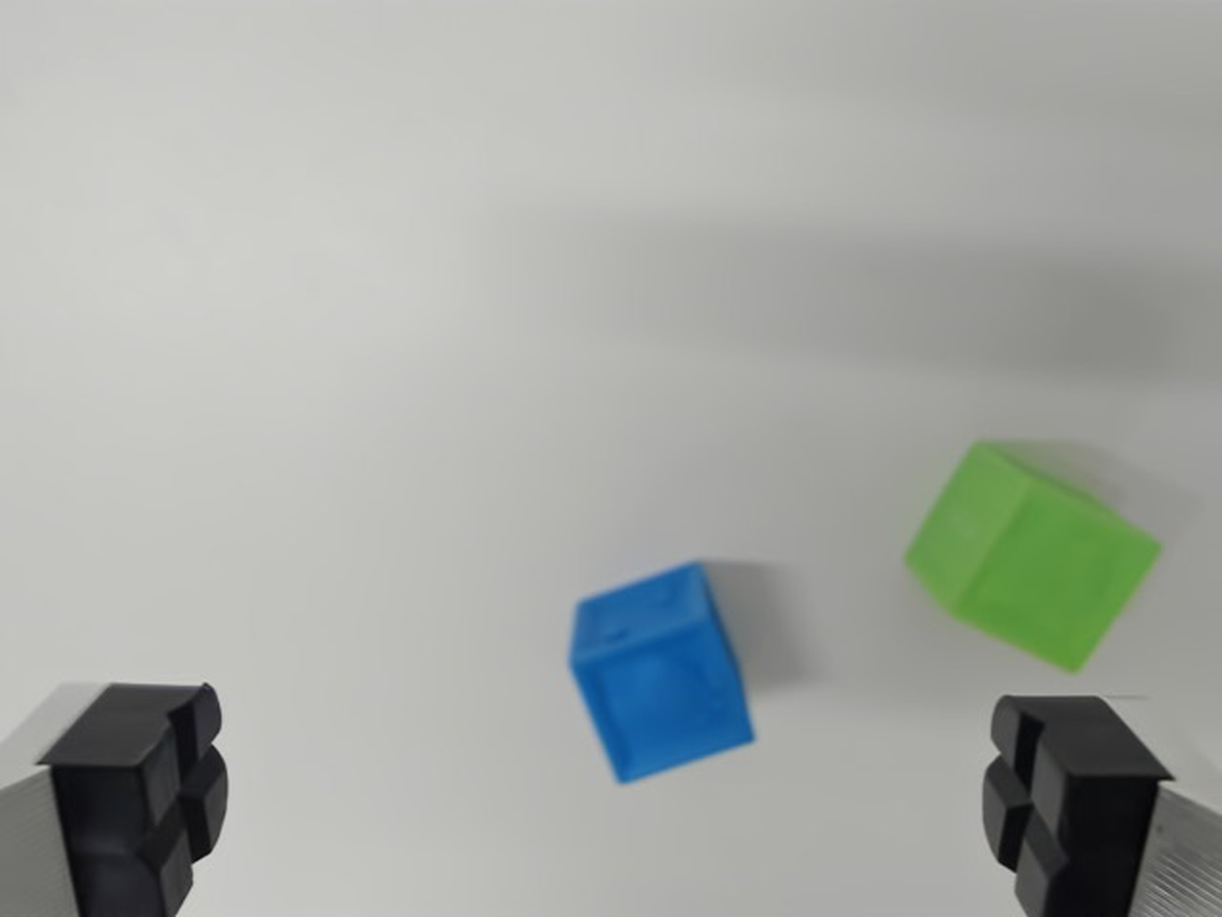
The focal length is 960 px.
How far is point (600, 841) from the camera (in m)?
0.424
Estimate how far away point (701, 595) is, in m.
0.357
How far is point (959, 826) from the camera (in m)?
0.420
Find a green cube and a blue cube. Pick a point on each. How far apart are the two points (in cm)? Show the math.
Green cube: at (1020, 553), depth: about 33.4 cm
Blue cube: at (652, 660), depth: about 34.6 cm
Gap in the image plane: about 13.2 cm
Depth gap = 34.6 - 33.4 = 1.2 cm
Distance = sqrt(gap in the image plane^2 + depth gap^2) = sqrt(13.2^2 + 1.2^2) = 13.3 cm
